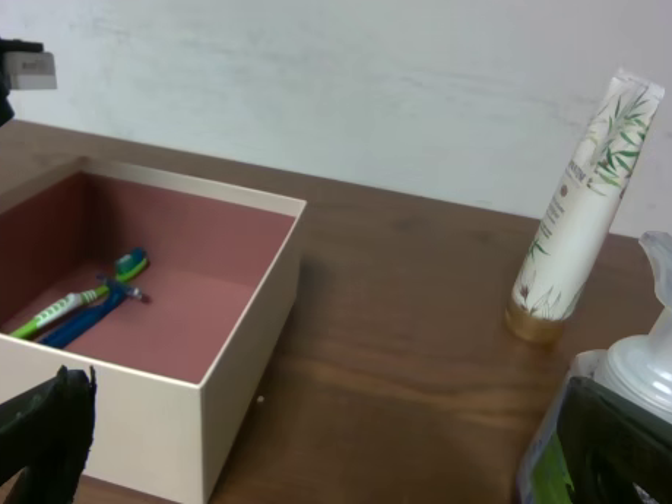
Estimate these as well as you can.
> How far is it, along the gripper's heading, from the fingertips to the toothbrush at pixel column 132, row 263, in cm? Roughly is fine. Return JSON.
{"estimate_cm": 27}
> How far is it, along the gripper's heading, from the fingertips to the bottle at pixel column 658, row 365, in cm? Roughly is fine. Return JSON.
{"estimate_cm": 8}
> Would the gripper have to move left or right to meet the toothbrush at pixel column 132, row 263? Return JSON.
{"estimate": "left"}
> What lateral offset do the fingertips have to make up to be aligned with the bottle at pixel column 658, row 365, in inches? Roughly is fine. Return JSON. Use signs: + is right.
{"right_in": 5}
